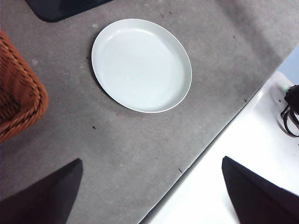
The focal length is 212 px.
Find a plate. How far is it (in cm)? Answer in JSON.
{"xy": [141, 66], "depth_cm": 39.4}
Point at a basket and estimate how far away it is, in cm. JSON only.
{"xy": [16, 93], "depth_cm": 28.6}
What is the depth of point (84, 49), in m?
0.368
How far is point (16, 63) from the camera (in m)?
0.260
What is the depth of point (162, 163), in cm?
35.4
